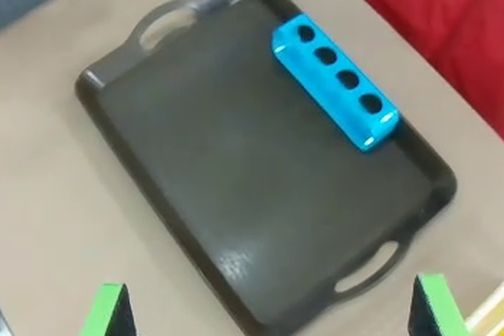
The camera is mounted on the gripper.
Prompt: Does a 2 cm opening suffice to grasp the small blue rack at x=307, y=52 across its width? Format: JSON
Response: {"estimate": false}

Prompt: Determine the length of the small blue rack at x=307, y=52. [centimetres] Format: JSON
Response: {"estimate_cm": 17.3}

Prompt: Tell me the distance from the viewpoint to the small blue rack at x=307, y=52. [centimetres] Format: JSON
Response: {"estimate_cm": 58.0}

